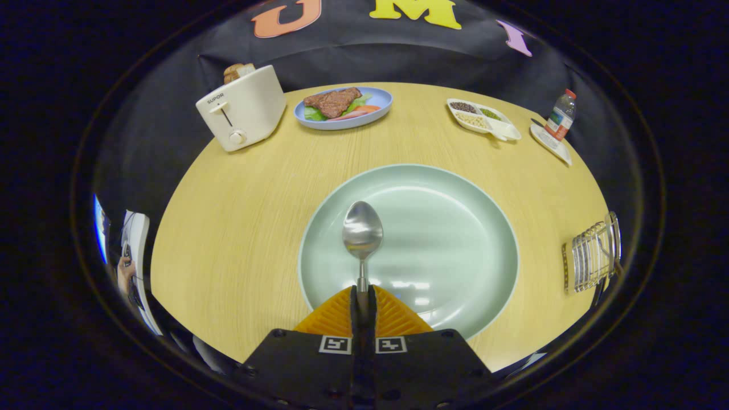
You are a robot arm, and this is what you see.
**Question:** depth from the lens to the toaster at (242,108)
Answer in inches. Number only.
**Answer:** 8

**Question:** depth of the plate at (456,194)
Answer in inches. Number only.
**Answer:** 8

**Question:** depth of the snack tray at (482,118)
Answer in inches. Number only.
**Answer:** 12

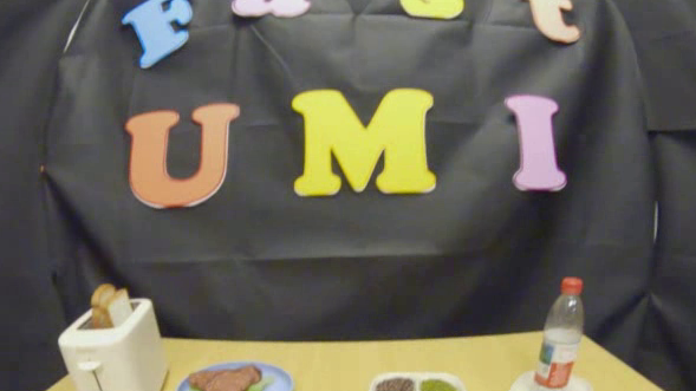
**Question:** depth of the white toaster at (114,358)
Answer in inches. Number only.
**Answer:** 16

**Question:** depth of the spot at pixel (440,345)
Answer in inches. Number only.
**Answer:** 28

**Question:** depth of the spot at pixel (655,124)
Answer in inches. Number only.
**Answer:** 33

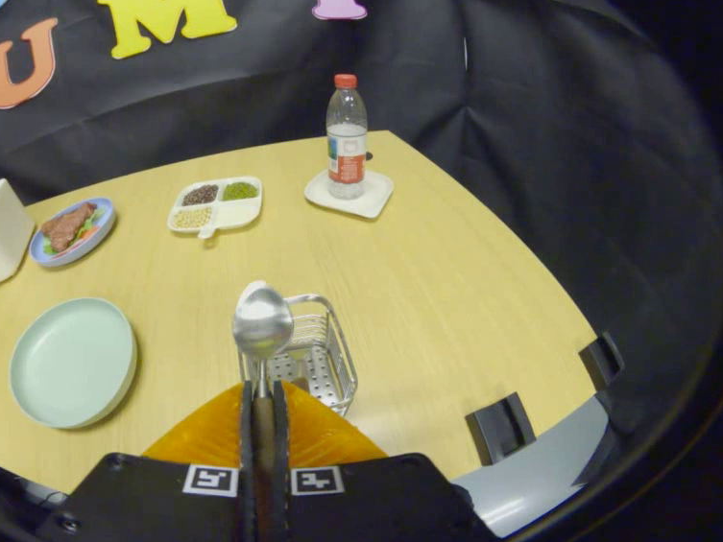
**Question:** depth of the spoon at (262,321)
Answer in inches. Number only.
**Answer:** 6

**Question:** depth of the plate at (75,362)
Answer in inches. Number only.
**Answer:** 9

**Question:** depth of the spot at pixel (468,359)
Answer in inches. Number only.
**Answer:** 12

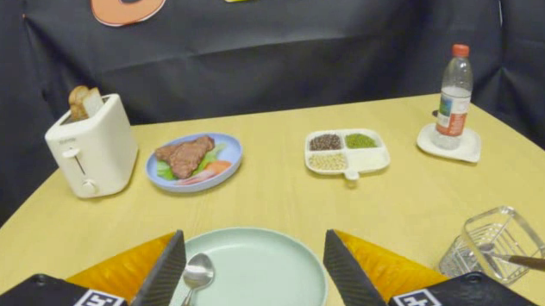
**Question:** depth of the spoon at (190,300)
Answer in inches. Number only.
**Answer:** 10

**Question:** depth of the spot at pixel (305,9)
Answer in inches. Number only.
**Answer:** 29

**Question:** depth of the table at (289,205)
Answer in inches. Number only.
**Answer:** 17

